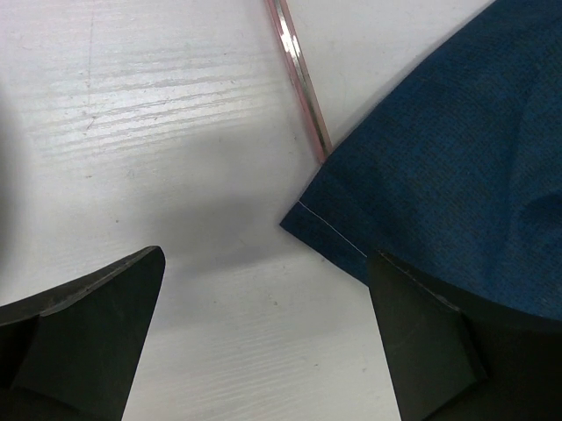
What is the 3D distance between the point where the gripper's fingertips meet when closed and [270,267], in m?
0.054

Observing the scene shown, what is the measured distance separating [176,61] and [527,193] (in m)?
0.214

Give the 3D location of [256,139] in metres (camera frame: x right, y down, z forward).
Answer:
(-0.011, -0.041, 0.184)

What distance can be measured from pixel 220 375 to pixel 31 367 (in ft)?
0.514

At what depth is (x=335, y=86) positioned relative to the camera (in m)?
0.186

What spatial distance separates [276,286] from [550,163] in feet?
0.594

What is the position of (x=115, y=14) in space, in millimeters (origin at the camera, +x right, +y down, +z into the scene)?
(-75, -94, 158)

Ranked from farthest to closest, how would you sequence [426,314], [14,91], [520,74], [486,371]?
[520,74]
[14,91]
[426,314]
[486,371]

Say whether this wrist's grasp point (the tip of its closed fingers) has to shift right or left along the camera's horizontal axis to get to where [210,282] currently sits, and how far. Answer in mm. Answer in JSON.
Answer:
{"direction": "left", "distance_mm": 33}

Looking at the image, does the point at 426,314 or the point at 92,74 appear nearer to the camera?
the point at 426,314

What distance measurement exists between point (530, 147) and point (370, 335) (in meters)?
0.151

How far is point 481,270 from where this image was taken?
0.671ft

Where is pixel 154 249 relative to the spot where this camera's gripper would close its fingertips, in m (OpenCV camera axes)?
(-0.046, -0.003, -0.006)

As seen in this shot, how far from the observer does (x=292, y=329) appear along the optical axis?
214 mm

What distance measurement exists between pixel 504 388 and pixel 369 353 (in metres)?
0.180

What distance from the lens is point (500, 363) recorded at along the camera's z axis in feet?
0.202

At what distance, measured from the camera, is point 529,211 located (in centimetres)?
20.7

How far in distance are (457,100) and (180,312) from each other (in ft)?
0.650

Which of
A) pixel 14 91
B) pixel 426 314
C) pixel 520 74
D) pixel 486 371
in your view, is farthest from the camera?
pixel 520 74

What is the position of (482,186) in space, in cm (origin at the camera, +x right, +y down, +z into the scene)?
(11.7, -1.7, 19.4)

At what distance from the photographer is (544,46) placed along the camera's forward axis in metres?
0.193

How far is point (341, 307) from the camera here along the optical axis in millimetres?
218

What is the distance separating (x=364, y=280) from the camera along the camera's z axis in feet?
0.673

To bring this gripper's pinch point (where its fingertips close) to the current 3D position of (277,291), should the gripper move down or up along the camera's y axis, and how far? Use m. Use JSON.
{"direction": "down", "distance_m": 0.028}

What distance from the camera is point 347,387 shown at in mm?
233

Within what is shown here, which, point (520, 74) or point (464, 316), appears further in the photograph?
point (520, 74)

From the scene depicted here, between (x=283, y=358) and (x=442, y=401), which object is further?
(x=283, y=358)
